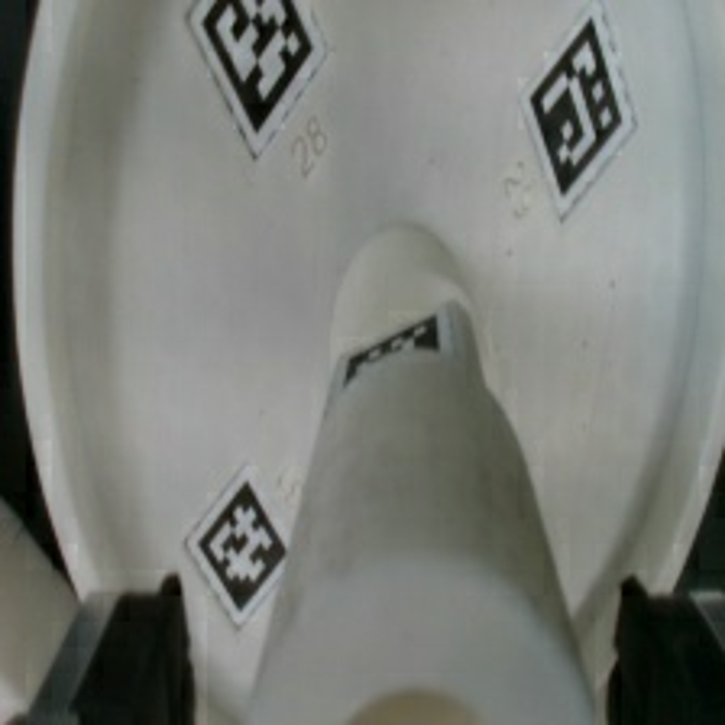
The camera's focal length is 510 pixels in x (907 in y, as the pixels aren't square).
1. Locate a disc and estimate the distance from the camera (centimeters). Write N/A for anything that's not in the picture.
(131, 292), 14.1 cm
2. For this image, determine the depth of point (661, 186). Measure in centimeters.
14.6 cm
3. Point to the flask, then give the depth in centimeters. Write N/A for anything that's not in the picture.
N/A
